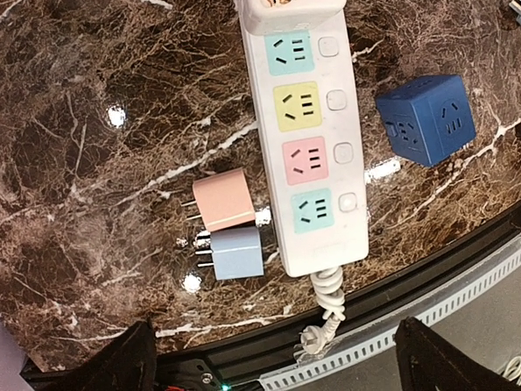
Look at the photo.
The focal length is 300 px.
(1) Someone behind the camera has a finger on the tiger adapter. Should I tell them to slide it right or left to reach the cube at 426,118?
Solution: right
(2) If the camera were centred on the cube at 426,118 and should pan to centre the tiger adapter, which pan direction would be an error, right or left?
Solution: right
(3) A scan reads the image's pixels row by row starting from the bottom. Which does it reach first, the cube at 426,118 or the tiger adapter?
Solution: the cube
